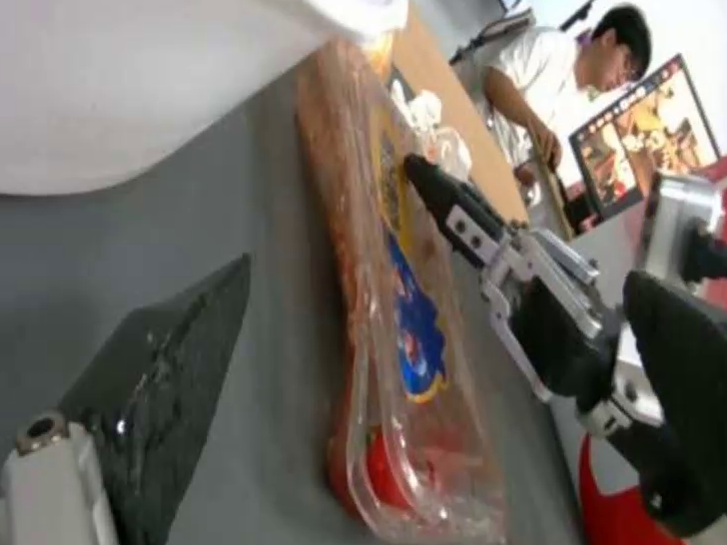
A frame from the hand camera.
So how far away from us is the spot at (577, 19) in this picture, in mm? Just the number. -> 3057
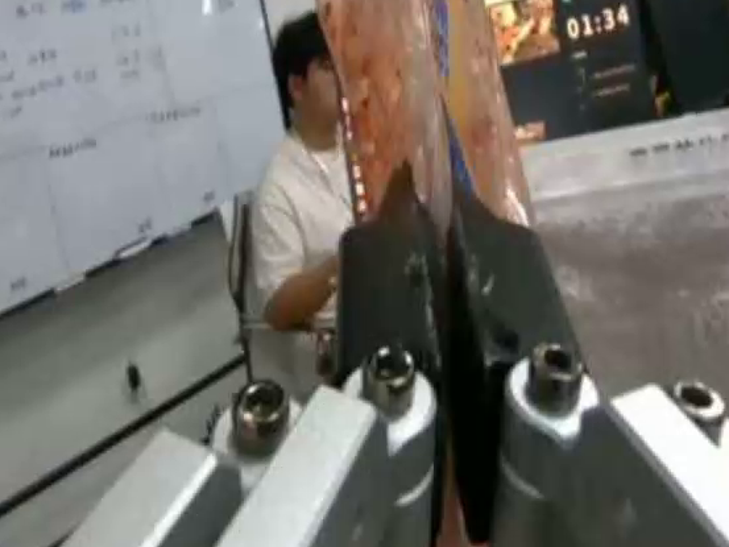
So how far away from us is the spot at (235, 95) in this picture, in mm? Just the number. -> 2994
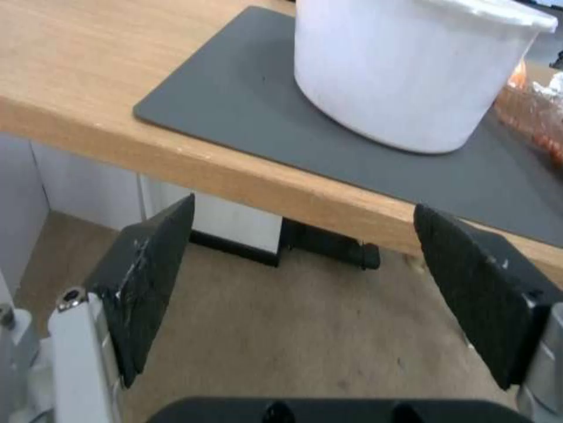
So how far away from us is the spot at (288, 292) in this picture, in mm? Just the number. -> 1165
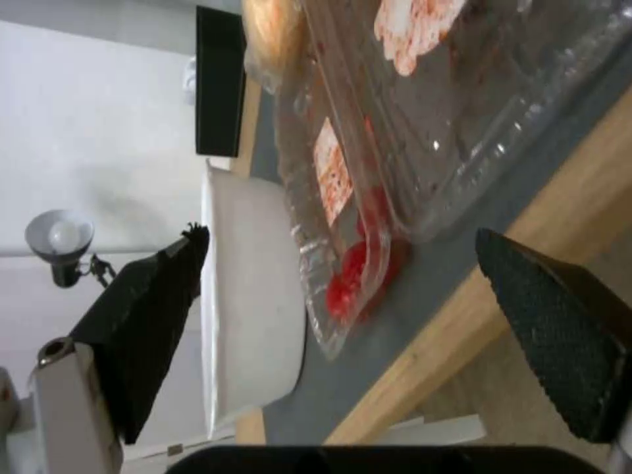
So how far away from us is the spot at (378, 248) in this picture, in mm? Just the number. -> 191
